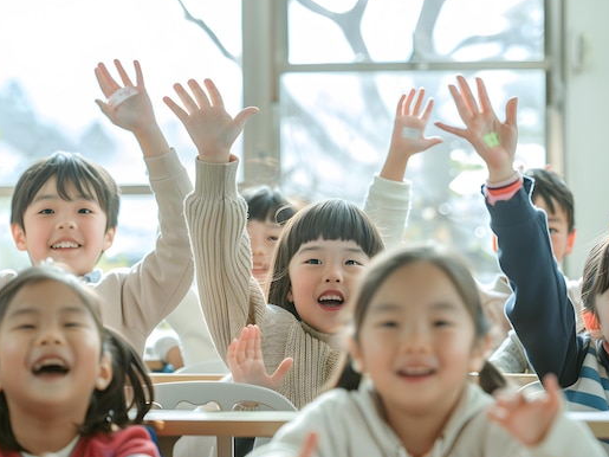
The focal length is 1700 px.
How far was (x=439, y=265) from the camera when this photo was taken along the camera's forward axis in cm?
233

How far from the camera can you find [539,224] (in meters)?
3.22

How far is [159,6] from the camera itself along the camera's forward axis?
24.3ft

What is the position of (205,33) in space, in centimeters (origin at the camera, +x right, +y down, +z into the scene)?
(-43, -84, 737)

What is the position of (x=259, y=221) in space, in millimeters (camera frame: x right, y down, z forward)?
(-138, -20, 5228)

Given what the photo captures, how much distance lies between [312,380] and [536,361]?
1.78 ft

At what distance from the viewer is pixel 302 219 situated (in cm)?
395

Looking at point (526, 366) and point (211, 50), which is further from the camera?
point (211, 50)

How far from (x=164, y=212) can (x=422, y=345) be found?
6.20 ft

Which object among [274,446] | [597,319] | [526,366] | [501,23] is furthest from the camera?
[501,23]

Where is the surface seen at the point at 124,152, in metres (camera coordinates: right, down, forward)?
(-0.78, -0.33, 7.42)

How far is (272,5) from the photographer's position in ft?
24.0

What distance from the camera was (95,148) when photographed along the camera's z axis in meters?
7.45

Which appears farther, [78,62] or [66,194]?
[78,62]

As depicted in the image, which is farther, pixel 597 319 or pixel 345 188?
pixel 345 188

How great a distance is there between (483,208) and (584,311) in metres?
3.55

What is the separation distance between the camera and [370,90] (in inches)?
286

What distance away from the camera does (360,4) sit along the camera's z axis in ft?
23.8

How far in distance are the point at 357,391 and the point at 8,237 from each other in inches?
208

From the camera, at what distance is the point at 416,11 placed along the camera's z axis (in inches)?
284

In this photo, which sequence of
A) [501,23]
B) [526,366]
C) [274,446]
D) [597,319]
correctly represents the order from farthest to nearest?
[501,23] → [526,366] → [597,319] → [274,446]

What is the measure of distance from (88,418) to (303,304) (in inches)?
49.6

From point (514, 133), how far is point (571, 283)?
1.91 meters
